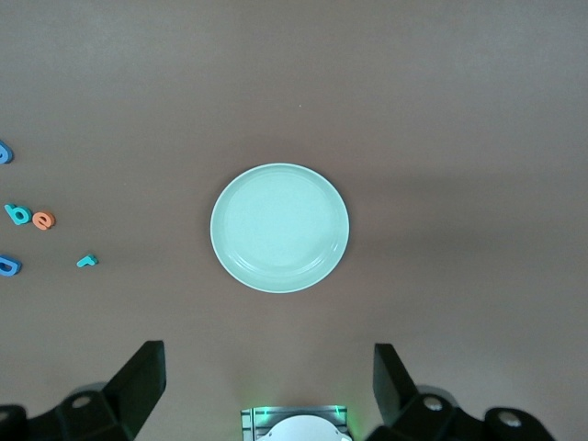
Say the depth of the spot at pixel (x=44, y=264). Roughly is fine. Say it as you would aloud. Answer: Twenty-one inches.
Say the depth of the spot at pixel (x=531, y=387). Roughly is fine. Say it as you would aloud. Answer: Twenty-six inches.
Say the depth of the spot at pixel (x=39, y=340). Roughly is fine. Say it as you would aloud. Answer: Twenty-three inches.
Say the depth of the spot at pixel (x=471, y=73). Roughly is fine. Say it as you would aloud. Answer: Nineteen inches.
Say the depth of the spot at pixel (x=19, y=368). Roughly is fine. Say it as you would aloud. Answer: Twenty-four inches.
